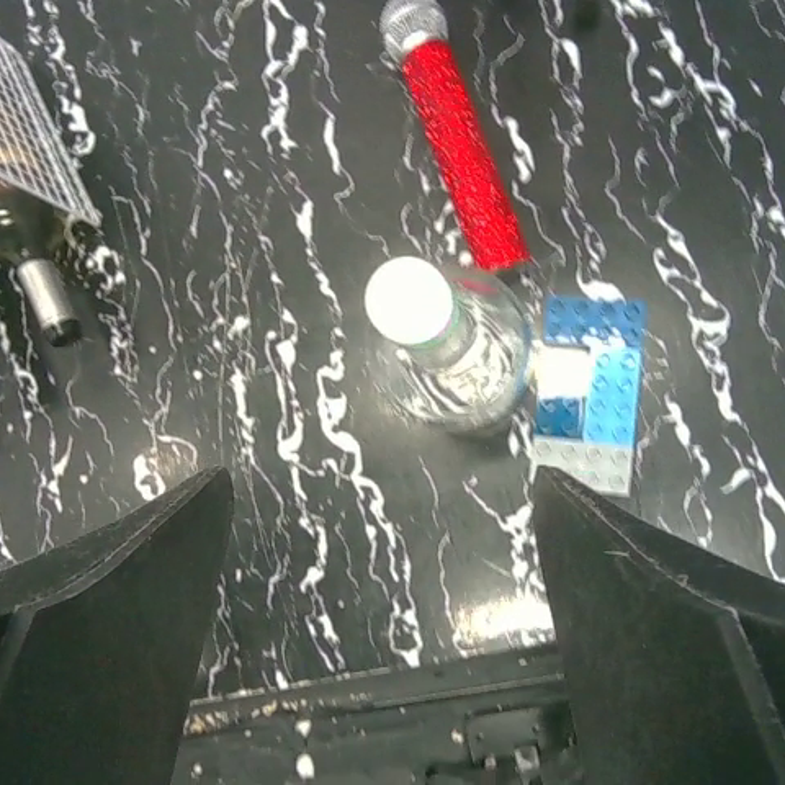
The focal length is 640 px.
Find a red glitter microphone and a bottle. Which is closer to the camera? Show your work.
Red glitter microphone: at (412, 25), depth: about 47.1 cm
Bottle: at (453, 367), depth: about 31.9 cm
Comparison: 31.9 < 47.1
Closer: bottle
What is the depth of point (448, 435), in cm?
48.1
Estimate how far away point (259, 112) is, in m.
0.544
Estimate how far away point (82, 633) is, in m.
0.077
